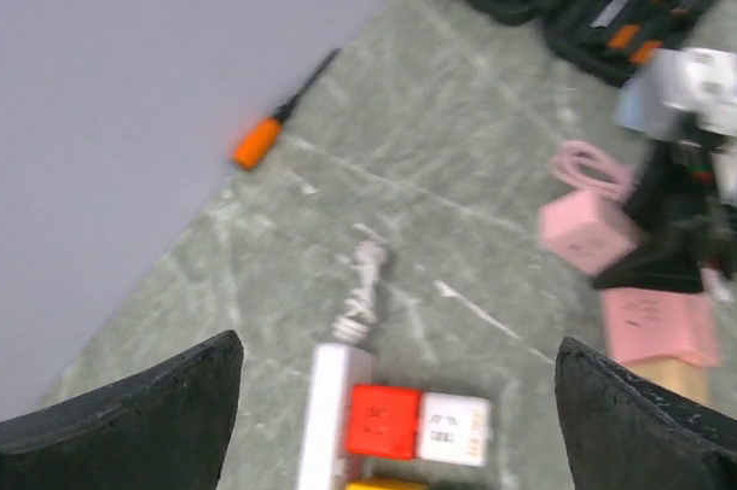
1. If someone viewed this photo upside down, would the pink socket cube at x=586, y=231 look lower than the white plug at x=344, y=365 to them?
Yes.
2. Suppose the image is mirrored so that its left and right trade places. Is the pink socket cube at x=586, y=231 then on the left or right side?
Left.
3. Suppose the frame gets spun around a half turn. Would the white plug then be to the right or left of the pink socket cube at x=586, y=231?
Right.
